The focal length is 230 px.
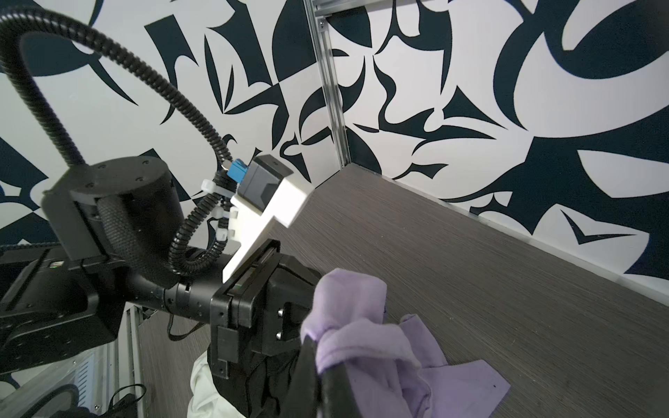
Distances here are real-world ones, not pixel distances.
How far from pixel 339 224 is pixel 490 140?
14.06 inches

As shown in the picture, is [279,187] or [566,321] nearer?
[279,187]

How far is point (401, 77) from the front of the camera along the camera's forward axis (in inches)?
20.07

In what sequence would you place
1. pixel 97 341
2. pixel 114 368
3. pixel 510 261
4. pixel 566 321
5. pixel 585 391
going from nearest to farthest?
pixel 97 341 < pixel 585 391 < pixel 566 321 < pixel 510 261 < pixel 114 368

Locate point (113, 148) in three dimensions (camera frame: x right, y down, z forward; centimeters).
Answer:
(-41.6, -11.8, 47.0)

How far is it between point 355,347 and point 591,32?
1.492 ft

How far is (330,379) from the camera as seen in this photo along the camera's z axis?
0.221ft

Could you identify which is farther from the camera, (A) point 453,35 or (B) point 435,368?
(A) point 453,35

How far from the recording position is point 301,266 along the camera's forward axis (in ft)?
0.679

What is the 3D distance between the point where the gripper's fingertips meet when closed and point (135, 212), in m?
0.135

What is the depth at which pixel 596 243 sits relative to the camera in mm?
392

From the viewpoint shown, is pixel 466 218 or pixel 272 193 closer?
pixel 272 193

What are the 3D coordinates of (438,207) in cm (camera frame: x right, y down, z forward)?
(28.3, -0.8, 55.9)

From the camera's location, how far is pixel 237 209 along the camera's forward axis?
18.1 centimetres

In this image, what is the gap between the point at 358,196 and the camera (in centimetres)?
66.3

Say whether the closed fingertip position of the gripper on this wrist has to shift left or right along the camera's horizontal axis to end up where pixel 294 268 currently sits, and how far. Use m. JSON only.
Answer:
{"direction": "left", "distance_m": 0.021}

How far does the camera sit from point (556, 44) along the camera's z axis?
1.027 feet

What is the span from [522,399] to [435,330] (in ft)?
0.390

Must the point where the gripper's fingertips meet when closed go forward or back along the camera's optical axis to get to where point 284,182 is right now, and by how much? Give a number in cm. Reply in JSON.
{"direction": "forward", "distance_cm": 6.3}

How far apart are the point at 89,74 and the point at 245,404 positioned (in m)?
0.566

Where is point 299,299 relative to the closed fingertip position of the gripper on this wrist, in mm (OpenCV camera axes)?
(-15, 13, 84)

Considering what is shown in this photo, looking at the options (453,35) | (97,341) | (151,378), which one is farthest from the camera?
(151,378)

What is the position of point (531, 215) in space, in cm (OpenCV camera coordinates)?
(40.7, 0.8, 45.0)

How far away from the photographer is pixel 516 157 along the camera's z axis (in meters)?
0.420

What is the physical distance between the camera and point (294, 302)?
17.9 cm

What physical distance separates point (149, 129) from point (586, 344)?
2.686 ft

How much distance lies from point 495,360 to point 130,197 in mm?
470
